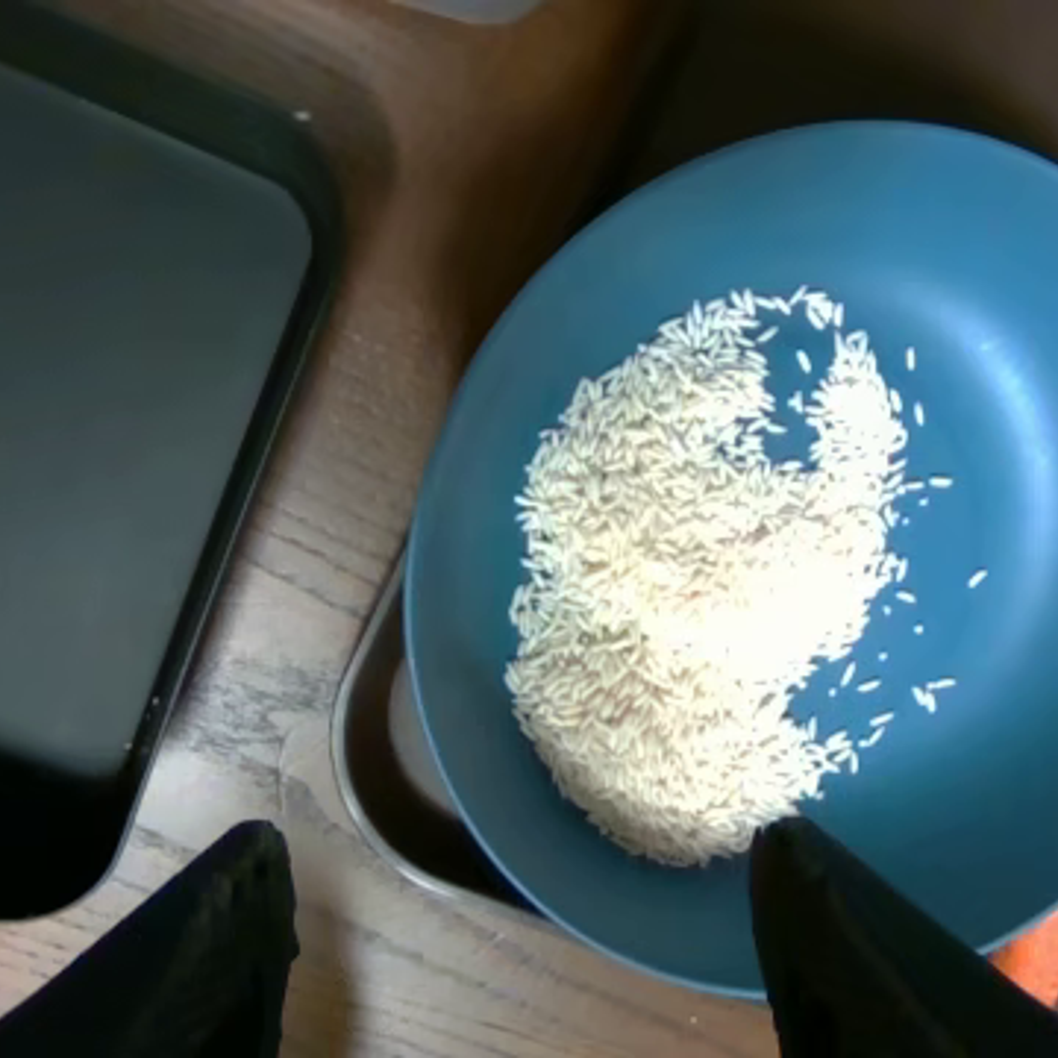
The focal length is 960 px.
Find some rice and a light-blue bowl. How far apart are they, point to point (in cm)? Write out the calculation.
Rice: pixel (709, 568), depth ≈ 24.9 cm
Light-blue bowl: pixel (983, 263), depth ≈ 22.7 cm
Difference in the image plane ≈ 9.6 cm
Depth difference = 24.9 − 22.7 = 2.2 cm
Distance = √(difference in the image plane² + depth difference²) = √(9.6² + 2.2²) = 9.8 cm
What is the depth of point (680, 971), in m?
0.224
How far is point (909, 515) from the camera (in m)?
0.257
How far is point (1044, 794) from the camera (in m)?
0.247
